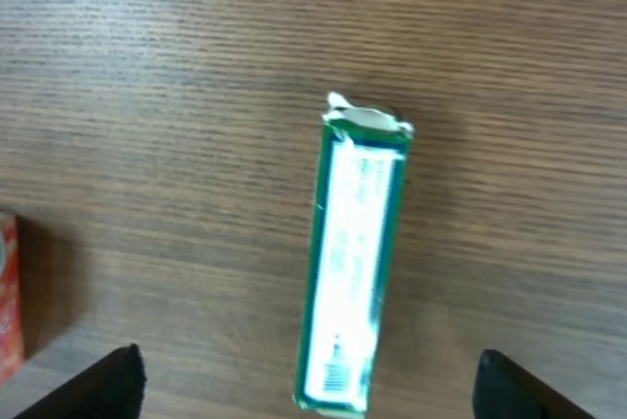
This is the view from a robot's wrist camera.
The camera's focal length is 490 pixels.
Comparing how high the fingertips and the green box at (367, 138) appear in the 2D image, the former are lower.
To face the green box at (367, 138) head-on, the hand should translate 1.6 cm to the right and 3.0 cm up.
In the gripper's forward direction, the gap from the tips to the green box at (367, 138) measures 5.2 cm.
